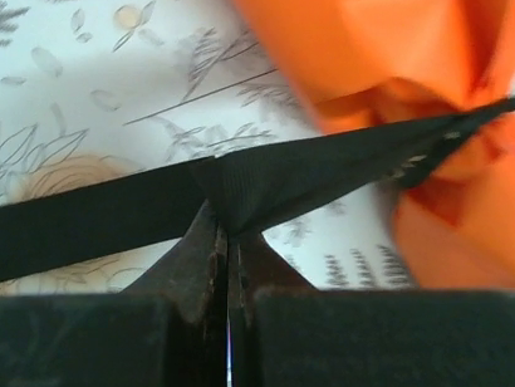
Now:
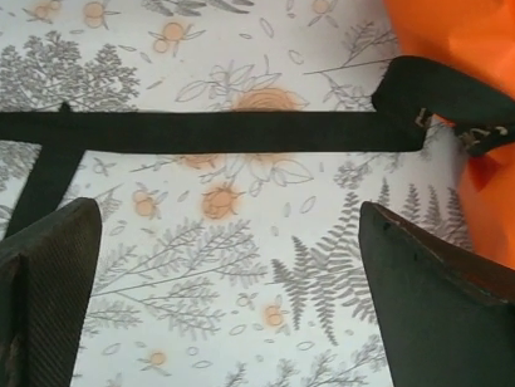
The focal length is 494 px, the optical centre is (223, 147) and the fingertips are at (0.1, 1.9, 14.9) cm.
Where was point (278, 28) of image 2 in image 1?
[66, 60]
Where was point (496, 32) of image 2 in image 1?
out of view
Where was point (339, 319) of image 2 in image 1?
out of view
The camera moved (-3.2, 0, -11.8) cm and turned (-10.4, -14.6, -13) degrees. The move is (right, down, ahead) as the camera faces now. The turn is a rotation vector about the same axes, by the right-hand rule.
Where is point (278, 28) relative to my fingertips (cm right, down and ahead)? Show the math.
Match in image 1: (66, 60)
Lens distortion: small
With the camera's turn undone = (66, 60) rotated by (10.4, 14.6, 13) degrees = (225, -50)
Shift in y = -50 - 28 = -78 px
Pixels from centre = -50 - 147 = -197 px
Depth = (focal length * move down - pixels from centre * move ahead) / shift = (494 * 0 - (-197) * (-11.8)) / (-78) = (0 - 2324.6) / (-78) = -2324.6 / (-78) = 29.8 cm
Right of the camera = (x - centre x) * depth / focal length = (278 - 223) * 29.8 / 494 = 3.3 cm
Down from the camera = (y - centre y) * depth / focal length = (28 - 147) * 29.8 / 494 = -7.2 cm
Offset = (right, down, depth) - fingertips = (3.3, -7.2, 29.8) - (0.1, 1.9, 14.9) = (3.2, -9.1, 14.9) cm
Between the fingers? no
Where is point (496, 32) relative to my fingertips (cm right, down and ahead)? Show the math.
Match in image 1: out of view, so can't triangulate
Depth ~ 23.8 cm
Right of the camera ~ 13.3 cm
Down from the camera ~ -5.7 cm
Offset = (right, down, depth) - fingertips = (13.3, -5.7, 23.8) - (0.1, 1.9, 14.9) = (13.2, -7.6, 8.9) cm
Between the fingers? no
